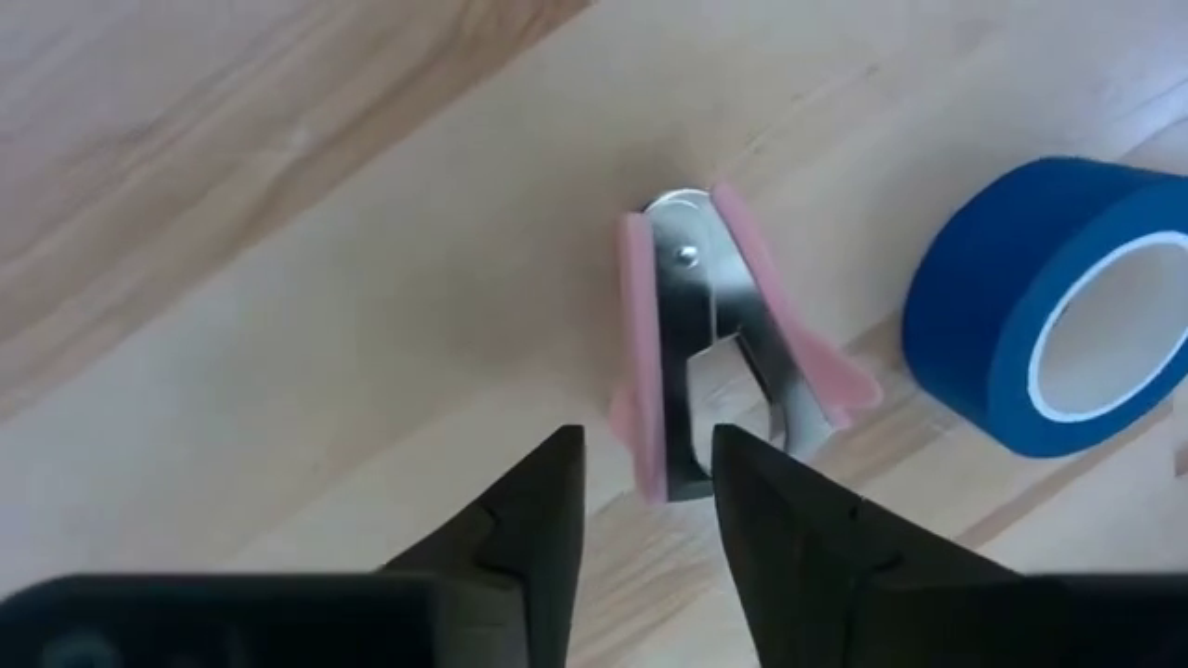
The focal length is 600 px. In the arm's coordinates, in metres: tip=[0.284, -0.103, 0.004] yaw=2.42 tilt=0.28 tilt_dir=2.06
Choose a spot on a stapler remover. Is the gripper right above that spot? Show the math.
Stapler remover: pixel (715, 334)
Going straight down, the gripper lands at: (653, 444)
Offset right in the image: about 0.012 m
Offset up in the image: about 0.020 m
Image right, in the arm's axes = (cos(yaw), sin(yaw)) = (cos(2.42), sin(2.42)) = (-0.751, 0.661)
Image up, in the arm's axes = (-sin(yaw), cos(yaw)) = (-0.661, -0.751)
Move = offset right * image right + offset up * image up = 0.012 * (-0.751, 0.661) + 0.020 * (-0.661, -0.751) = (-0.022, -0.007) m
Target = tip + move = (0.284, -0.103) + (-0.022, -0.007) = (0.262, -0.110) m
Distance to move = sqrt((-0.022)^2 + (-0.007)^2) = 0.023 m
Lined up (within 0.02 m)? 0.023 >= 0.02, so no
